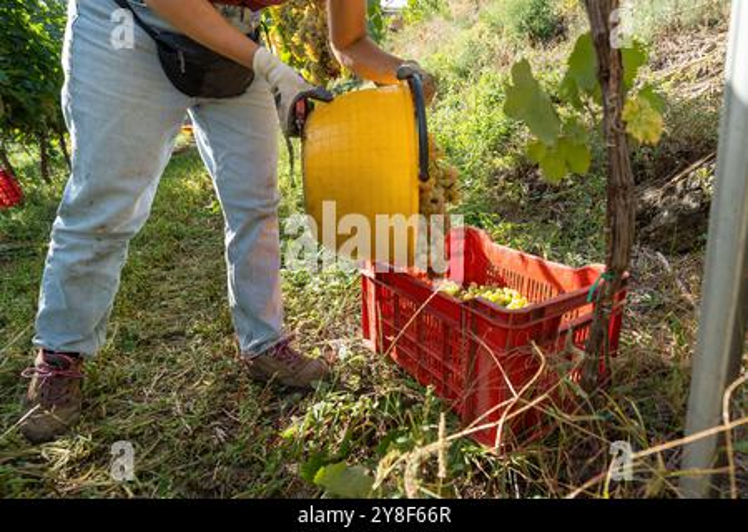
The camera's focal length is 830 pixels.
Question: distance the hiking shoe at pixel (52, 396) and the white work glove at pixel (288, 90)
(in feet) Return JSON.
Answer: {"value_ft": 2.9}

Question: In this photo, does the white work glove at pixel (288, 90) lie less than 10 feet from the point the shot was taken from? Return JSON.
Answer: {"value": true}

Question: If you stretched a string from the yellow bucket at pixel (368, 172) straight to the red plastic crate at pixel (489, 334), how long would it be? (in feet) Return JSON.
Answer: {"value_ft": 1.4}

Question: Of the hiking shoe at pixel (52, 396) and the yellow bucket at pixel (368, 172), which one is farther from the camera? Return JSON.
Answer: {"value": "hiking shoe"}

Question: What's the distance from my viewpoint to pixel (241, 386)? (in feet) Return JSON.
Answer: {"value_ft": 6.9}

Question: If you measured straight from pixel (489, 456) to pixel (241, 386) with a ruler, what would you get? (in feet) Return JSON.
Answer: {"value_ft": 2.3}

Question: how far away is pixel (100, 221) from the camera in this shot
(in feet) Return JSON.
Answer: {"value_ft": 6.0}

Question: Could you estimate how far the red plastic crate at pixel (489, 334) is from the camera? (in feet) Return JSON.
Answer: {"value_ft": 5.6}

